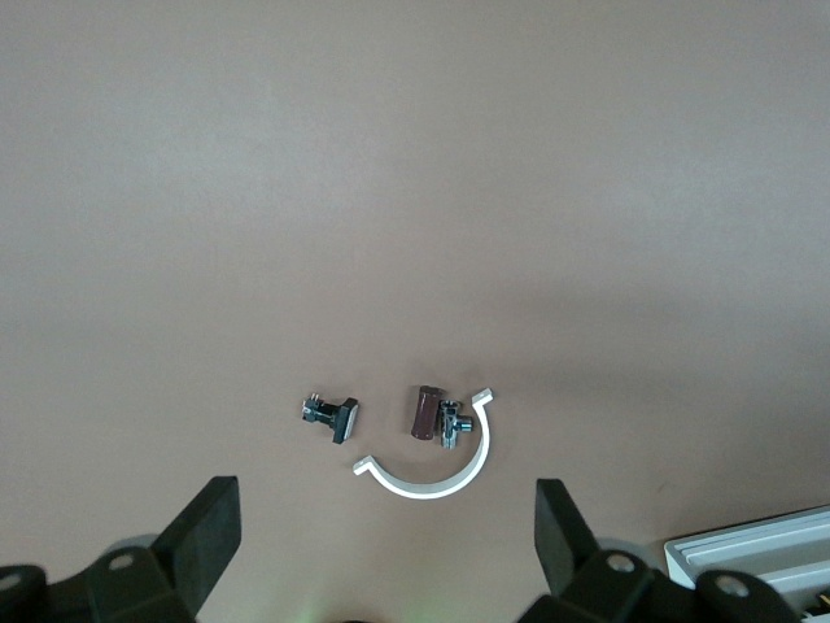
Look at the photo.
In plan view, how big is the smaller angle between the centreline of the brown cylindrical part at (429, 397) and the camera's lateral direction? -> ~78°
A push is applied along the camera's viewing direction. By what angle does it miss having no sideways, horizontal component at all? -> ~11°
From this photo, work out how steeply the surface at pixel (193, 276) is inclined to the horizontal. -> ~0°
